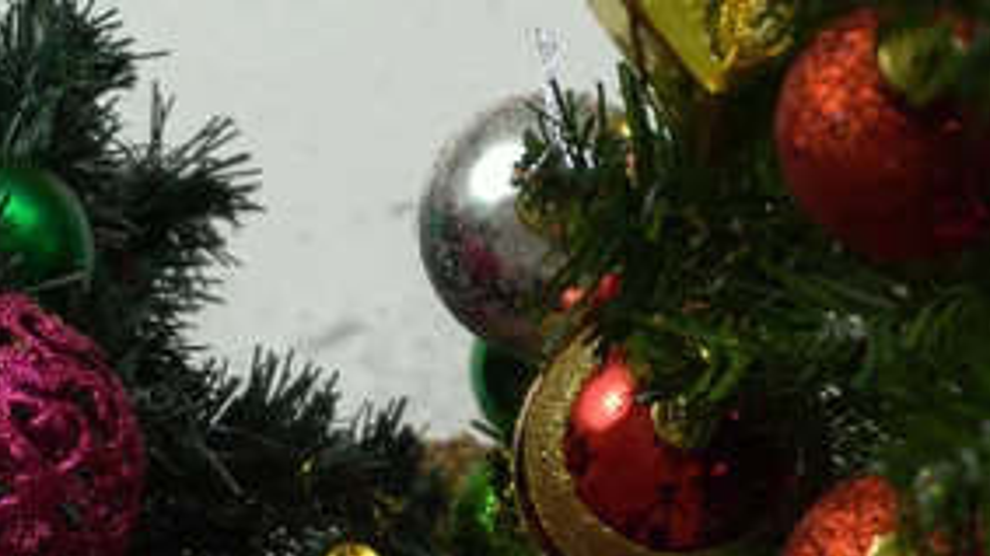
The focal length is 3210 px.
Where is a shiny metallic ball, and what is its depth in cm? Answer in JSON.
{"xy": [488, 229], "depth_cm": 67.8}
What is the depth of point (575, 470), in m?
0.59
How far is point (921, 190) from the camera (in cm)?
48.1
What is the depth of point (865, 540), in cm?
50.3
